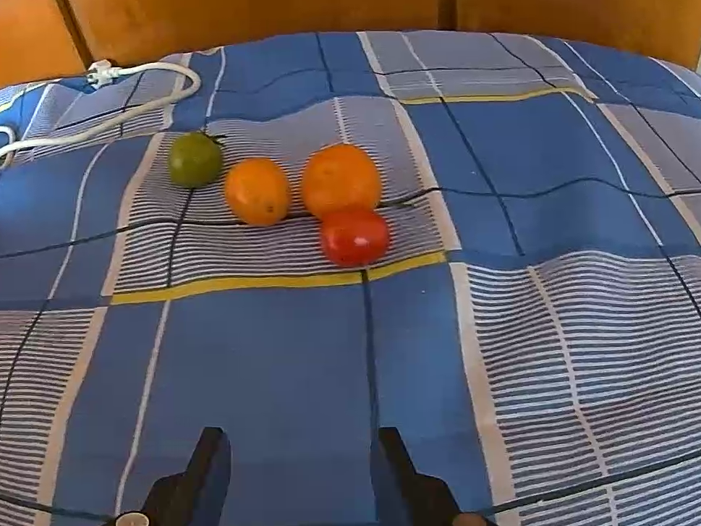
Planning a pinch grasp on the red tomato near 354,237: how wide is it (inches)? Leave out the unit.
Answer: 1.2
Not the length, the width: how wide is the larger orange near 338,179 (inches)? Leave out the unit.
Answer: 1.5
What is the depth value of the larger orange near 338,179 (inches)? Leave out the unit.
Answer: 7.8
Depth of the blue checked cloth from the viewer (inches)? Leave out the unit.
Answer: 6.2
The red tomato near 354,237 is how far from the camera (inches)? Leave out the unit.
Answer: 7.4
